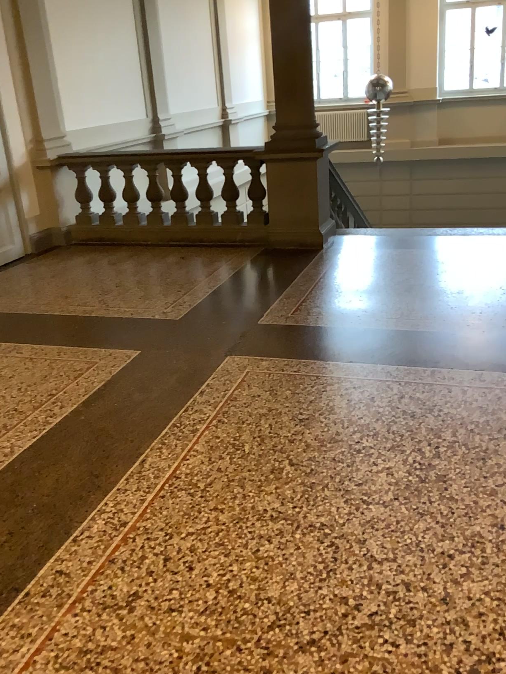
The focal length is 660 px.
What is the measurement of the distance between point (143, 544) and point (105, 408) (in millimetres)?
1109

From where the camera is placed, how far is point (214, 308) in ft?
14.9

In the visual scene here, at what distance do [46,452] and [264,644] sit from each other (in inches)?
58.1

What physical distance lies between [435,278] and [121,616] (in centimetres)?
365

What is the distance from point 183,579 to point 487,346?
2268 millimetres

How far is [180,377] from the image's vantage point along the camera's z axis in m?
3.56

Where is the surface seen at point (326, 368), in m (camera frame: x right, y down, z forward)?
(0.40, 0.17, 3.55)

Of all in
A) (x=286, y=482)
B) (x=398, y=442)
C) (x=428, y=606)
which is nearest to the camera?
(x=428, y=606)

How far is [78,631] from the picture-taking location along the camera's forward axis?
1962 millimetres

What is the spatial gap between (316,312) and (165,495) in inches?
83.0

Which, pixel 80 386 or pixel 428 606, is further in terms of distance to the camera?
pixel 80 386

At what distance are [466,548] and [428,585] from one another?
22cm

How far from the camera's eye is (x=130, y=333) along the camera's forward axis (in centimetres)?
422

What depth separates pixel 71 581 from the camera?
7.07ft

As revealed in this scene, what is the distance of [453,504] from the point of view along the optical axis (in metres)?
2.37

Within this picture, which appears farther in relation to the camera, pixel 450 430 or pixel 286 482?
pixel 450 430

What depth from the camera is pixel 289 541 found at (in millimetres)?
2261

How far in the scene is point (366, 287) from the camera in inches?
189

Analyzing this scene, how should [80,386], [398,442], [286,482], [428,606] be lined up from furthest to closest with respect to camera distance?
1. [80,386]
2. [398,442]
3. [286,482]
4. [428,606]

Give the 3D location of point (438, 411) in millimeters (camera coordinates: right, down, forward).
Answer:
(851, 342, 3018)

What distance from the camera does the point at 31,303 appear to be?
16.0 ft

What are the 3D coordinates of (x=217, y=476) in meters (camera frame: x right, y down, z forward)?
(-0.14, 0.56, 2.66)
